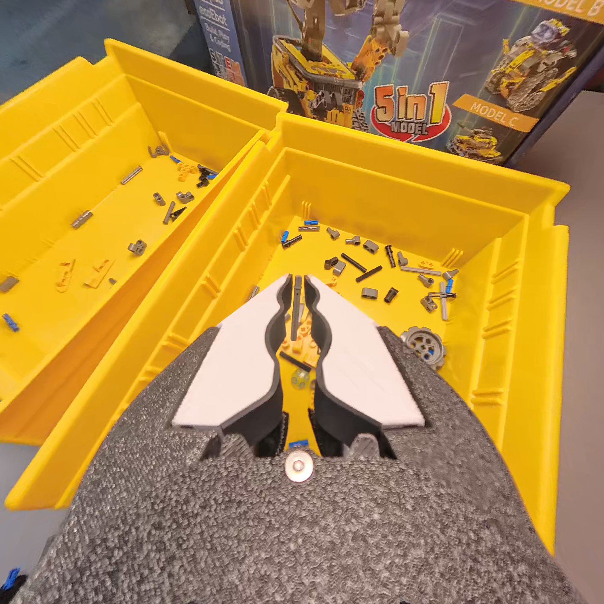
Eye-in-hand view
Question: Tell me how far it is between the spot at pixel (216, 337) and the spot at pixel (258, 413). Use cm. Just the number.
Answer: 3.4

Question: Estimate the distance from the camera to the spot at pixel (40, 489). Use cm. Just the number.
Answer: 11.7

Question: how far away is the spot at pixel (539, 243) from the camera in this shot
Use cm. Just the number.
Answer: 16.5

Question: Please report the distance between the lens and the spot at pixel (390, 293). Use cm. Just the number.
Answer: 24.0

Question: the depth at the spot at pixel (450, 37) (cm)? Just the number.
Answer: 14.1

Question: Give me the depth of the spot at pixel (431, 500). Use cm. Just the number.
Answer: 4.7

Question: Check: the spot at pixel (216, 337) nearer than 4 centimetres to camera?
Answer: no

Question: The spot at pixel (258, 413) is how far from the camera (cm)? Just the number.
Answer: 6.8

